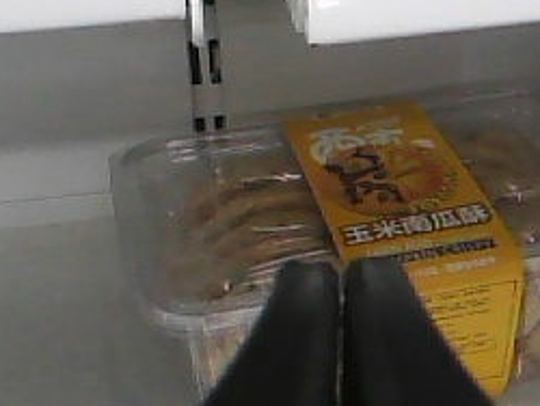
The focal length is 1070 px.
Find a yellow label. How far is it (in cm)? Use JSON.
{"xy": [398, 197], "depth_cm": 47.2}
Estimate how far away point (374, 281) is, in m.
0.110
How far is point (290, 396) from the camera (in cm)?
8.7
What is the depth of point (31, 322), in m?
0.553
